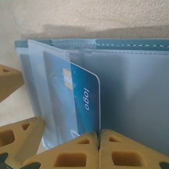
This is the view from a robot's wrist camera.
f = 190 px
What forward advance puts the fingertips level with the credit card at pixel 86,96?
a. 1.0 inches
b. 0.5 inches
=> b. 0.5 inches
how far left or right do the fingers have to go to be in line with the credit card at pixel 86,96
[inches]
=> 0.3 inches left.
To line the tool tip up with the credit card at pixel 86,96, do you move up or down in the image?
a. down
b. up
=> b. up
